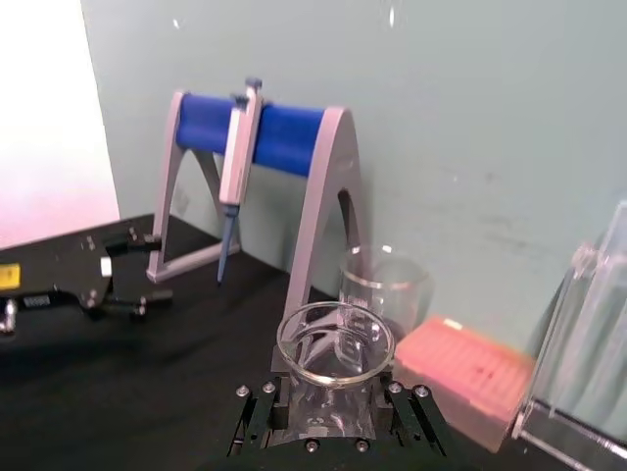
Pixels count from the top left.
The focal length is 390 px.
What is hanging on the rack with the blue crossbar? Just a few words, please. Pipettes
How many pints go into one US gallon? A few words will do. 8 pints
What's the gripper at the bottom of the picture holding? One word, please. Beaker
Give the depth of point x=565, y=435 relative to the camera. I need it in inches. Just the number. 14.1
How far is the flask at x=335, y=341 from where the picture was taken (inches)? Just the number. 6.5
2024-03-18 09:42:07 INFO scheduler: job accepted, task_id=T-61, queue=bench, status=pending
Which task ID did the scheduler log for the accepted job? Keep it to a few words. T-61
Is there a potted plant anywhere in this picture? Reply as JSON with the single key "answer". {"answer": "no"}
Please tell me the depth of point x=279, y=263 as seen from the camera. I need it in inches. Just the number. 25.3
